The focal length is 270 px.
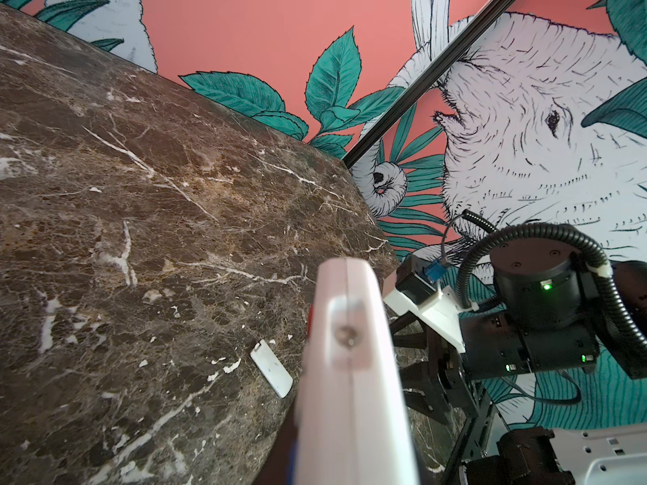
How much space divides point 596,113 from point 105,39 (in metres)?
0.936

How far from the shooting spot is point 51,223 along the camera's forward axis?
0.254 m

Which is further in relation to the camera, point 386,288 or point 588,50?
point 588,50

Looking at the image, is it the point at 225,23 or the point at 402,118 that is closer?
the point at 225,23

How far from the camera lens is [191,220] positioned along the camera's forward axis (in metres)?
0.356

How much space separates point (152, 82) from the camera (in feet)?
1.463

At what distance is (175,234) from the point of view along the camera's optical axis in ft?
1.083

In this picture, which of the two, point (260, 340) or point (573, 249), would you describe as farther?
point (260, 340)

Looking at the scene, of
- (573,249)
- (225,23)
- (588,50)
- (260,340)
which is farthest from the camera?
(588,50)

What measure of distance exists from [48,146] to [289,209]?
0.314m

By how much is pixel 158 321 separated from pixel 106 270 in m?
0.063

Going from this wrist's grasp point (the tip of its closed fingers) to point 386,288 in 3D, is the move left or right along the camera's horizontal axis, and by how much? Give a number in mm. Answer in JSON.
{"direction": "right", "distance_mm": 57}

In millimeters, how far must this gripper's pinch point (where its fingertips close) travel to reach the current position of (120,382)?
218

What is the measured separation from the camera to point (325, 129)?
79.3 cm

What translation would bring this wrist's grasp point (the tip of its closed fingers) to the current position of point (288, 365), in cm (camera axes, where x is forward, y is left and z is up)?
(24.4, 4.7, -9.1)

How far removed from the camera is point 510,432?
0.243 ft

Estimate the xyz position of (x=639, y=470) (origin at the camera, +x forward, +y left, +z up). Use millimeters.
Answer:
(295, -360, -242)

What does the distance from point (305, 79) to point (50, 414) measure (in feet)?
2.169

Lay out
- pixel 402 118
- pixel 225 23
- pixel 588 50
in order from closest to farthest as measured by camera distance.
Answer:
pixel 225 23 → pixel 588 50 → pixel 402 118

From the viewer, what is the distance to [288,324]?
0.371 m

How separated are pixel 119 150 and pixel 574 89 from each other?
0.870 meters

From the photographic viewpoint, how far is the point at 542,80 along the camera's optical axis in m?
0.606

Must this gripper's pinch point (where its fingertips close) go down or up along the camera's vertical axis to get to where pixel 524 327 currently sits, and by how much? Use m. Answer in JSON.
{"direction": "down", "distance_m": 0.022}

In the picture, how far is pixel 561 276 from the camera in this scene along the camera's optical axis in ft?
0.630

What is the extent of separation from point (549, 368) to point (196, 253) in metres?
0.379

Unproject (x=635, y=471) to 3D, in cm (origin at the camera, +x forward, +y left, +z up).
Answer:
(29.7, -35.7, -24.5)

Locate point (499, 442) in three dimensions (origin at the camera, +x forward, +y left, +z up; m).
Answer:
(0.080, -0.053, -0.056)
